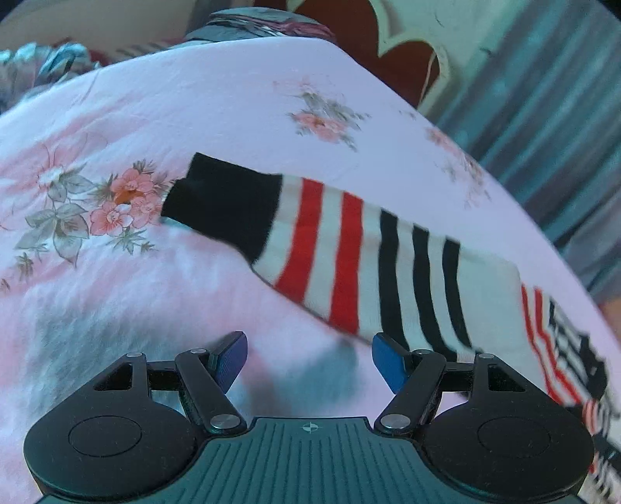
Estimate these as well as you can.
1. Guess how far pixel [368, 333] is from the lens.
16.8 centimetres
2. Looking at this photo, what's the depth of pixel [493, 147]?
114.2 centimetres
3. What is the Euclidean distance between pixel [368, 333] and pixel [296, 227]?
8.3 centimetres
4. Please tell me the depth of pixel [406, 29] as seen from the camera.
105.8 centimetres
